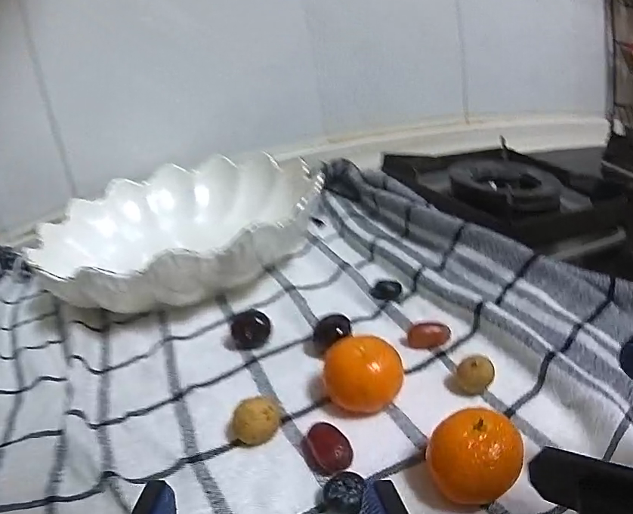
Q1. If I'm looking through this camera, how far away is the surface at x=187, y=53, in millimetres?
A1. 514 millimetres.

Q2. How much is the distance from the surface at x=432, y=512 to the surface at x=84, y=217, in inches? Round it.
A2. 17 inches.

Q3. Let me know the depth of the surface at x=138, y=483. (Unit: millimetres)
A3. 208 millimetres.

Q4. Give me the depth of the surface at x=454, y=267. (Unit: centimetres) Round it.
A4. 36 centimetres.

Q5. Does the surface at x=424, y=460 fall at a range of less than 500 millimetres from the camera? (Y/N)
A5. Y.

